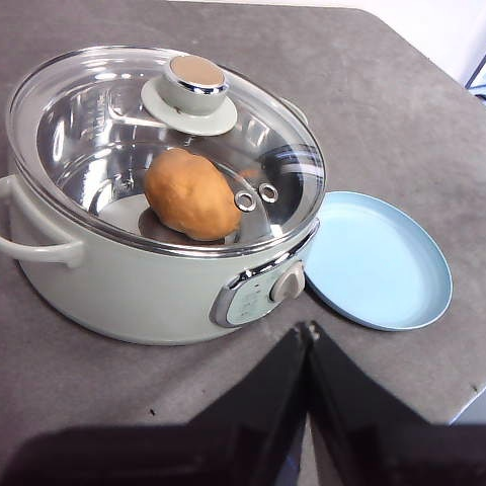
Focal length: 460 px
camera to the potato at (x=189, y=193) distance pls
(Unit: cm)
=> 37.8 cm
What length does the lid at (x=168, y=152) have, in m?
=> 0.238 m
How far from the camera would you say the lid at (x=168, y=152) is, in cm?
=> 40.8 cm
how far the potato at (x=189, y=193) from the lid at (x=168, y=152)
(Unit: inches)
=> 2.2 in
